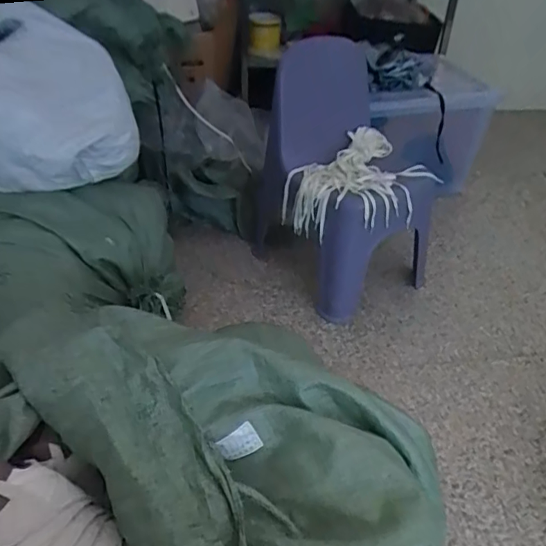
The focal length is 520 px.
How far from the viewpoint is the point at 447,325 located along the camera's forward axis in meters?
1.302

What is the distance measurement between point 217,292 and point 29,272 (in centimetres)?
51.8

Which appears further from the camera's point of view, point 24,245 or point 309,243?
point 309,243

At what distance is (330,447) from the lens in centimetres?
62.7

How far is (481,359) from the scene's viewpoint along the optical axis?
121.2 centimetres

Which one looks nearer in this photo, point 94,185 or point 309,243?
point 94,185

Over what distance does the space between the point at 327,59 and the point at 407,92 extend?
1.493 feet

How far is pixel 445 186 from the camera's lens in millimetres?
1737

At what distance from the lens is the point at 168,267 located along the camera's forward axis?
1107 millimetres

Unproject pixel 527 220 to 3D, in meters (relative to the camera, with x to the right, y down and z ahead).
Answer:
(0.802, -0.165, 1.638)

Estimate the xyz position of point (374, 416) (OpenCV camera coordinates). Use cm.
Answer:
(13.4, 18.9, 68.8)

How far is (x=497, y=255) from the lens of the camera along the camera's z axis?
4.983 ft

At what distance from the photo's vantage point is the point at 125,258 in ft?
3.355

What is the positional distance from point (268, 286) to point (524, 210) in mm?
904

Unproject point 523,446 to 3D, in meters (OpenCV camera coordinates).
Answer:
(0.501, 0.347, 1.040)

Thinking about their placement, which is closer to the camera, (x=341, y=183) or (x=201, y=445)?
(x=201, y=445)

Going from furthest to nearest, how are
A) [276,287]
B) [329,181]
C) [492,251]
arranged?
[492,251], [276,287], [329,181]

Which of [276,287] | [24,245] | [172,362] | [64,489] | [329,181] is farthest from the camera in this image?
[276,287]

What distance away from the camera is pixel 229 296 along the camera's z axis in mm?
1339

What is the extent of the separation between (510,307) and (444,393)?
0.383m

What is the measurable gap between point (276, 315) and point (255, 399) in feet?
2.101

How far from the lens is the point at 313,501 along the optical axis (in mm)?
612

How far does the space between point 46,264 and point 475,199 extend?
1.339 metres
